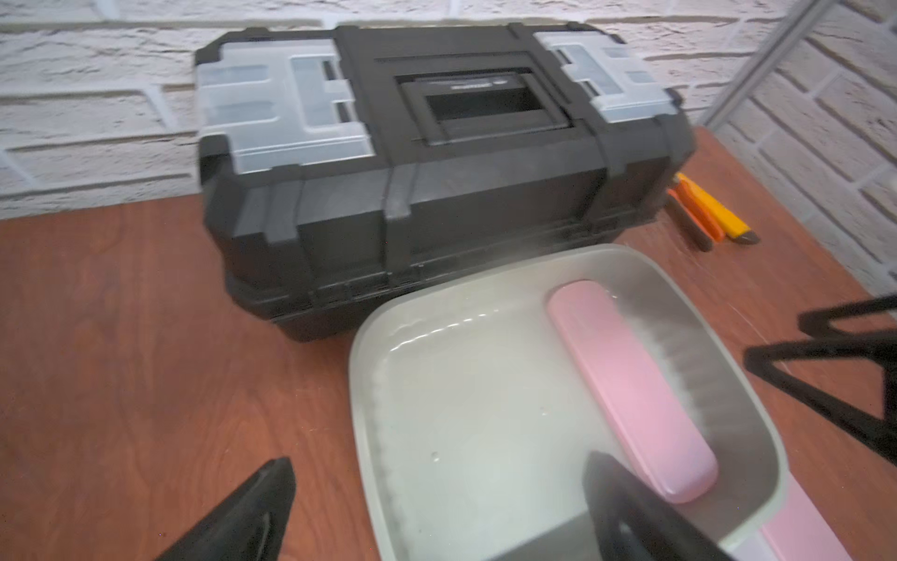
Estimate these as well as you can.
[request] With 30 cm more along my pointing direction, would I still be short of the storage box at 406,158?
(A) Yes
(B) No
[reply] (B)
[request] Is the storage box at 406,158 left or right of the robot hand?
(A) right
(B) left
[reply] (B)
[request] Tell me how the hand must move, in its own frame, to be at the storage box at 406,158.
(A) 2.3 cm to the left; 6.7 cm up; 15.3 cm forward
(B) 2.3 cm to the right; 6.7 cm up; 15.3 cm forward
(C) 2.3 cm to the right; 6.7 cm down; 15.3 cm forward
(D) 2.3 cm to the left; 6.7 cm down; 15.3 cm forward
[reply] (A)
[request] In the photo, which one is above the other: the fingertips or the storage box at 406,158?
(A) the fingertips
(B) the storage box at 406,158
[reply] (B)
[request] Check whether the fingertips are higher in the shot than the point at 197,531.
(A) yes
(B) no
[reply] (A)
